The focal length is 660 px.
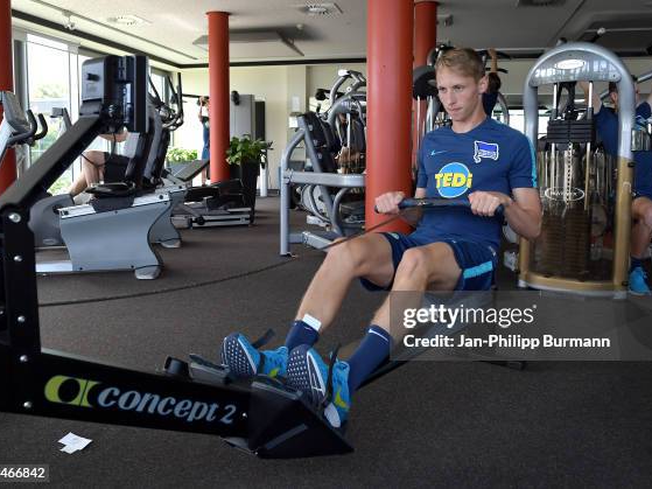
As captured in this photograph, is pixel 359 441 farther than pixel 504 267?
No

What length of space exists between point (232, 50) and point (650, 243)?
9.93m

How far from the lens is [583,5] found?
896 centimetres

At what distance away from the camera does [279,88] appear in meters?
14.3

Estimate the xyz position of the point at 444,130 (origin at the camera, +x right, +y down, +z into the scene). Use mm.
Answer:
(402, -386, 2243)

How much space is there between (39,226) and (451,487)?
4.03 metres

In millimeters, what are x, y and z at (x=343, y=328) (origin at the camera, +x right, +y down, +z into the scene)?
(81, 387, 3063)

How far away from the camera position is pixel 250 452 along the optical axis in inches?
64.3

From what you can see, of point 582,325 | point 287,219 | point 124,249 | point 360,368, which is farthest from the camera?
point 287,219

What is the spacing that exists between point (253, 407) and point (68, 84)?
1026 cm

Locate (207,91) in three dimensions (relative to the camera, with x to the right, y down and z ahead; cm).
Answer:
(-265, -340, 1478)

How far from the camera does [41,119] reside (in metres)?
3.77

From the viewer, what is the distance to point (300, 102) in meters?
14.1

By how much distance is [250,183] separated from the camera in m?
7.91

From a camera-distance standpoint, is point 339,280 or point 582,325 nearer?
point 339,280

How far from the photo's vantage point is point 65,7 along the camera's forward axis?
8802 mm

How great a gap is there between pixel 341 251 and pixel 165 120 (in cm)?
478

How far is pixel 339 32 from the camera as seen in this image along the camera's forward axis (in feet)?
35.2

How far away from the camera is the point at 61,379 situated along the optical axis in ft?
4.13

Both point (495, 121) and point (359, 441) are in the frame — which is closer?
point (359, 441)

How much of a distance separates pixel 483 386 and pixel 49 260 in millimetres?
3309

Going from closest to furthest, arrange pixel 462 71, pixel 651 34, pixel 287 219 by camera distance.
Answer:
pixel 462 71
pixel 287 219
pixel 651 34

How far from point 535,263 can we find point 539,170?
0.51m
